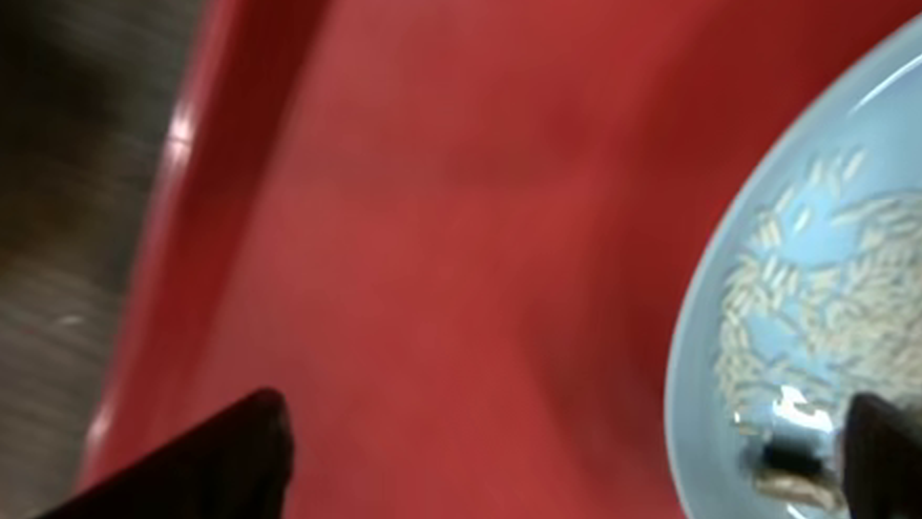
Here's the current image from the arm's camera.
end effector line-up move for the plate seen at column 916, row 129: 7.2 centimeters to the right and 2.1 centimeters up
end effector advance needed to reach the plate seen at column 916, row 129: 6.0 centimeters
